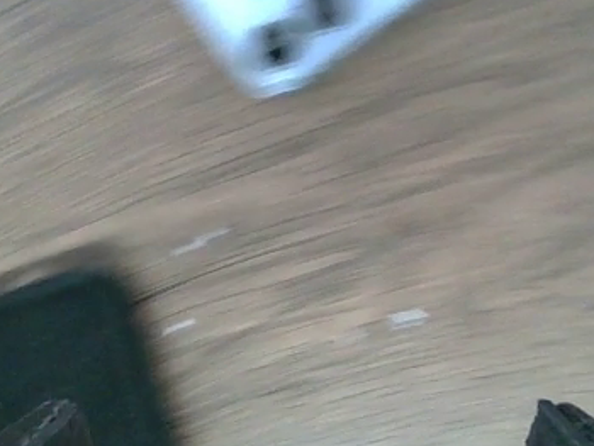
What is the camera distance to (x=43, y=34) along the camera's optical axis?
0.22 metres

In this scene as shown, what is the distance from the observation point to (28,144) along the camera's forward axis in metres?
0.22

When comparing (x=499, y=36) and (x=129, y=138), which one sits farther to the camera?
(x=129, y=138)

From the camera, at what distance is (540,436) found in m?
0.09

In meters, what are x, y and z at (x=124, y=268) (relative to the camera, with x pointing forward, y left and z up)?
(0.212, 0.055, -0.015)

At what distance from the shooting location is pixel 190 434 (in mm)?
205

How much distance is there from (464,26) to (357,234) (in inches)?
2.69

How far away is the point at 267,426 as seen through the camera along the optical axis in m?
0.20

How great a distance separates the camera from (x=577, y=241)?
182 mm

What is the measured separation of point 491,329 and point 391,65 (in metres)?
0.08

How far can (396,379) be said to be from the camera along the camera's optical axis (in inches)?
7.56

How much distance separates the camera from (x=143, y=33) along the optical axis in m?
0.21

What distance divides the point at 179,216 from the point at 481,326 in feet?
0.32

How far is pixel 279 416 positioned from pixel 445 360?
0.171 feet

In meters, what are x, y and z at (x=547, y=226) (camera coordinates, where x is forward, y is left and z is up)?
(0.184, -0.070, -0.001)

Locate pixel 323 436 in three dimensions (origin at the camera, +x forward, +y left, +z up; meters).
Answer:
(0.196, -0.008, -0.063)

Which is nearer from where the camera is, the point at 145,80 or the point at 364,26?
the point at 364,26

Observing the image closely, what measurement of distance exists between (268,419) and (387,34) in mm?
121

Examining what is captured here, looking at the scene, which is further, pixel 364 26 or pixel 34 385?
pixel 34 385

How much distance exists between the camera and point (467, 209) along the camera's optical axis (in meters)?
0.19

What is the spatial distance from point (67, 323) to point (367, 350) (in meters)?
0.09
